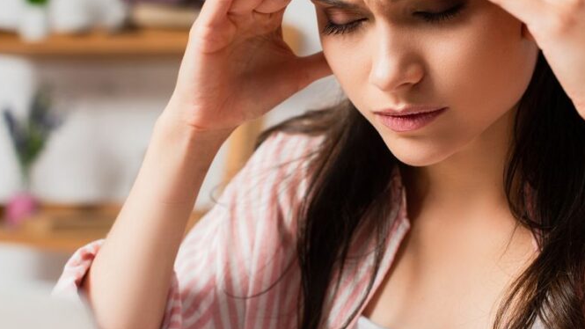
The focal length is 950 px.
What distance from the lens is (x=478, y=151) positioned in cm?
115

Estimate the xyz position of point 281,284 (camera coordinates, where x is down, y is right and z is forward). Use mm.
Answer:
(160, -14, 1271)

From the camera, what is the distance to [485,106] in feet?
3.19

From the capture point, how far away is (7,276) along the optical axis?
108 inches

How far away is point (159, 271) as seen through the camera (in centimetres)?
113

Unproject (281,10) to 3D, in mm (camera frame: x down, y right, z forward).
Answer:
(-183, -13, 1133)

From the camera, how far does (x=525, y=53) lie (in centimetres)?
97

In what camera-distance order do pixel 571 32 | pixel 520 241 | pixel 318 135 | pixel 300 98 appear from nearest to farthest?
pixel 571 32
pixel 520 241
pixel 318 135
pixel 300 98

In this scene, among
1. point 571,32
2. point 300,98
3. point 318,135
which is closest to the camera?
point 571,32

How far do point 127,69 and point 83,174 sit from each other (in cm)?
31

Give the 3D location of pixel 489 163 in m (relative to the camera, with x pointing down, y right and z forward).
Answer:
(0.00, 0.24, 1.16)

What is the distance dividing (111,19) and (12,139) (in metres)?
0.41

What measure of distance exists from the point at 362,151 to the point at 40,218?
127 cm

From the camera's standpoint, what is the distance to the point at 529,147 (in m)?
1.14

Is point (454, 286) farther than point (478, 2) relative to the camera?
Yes

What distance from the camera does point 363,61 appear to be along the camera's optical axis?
975mm

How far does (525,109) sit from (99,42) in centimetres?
133

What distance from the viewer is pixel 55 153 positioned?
8.57ft

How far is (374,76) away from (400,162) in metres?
0.36

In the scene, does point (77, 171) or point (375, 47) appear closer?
point (375, 47)

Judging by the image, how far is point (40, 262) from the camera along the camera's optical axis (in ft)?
8.78

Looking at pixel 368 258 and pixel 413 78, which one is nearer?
pixel 413 78

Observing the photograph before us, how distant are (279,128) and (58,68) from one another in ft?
4.54
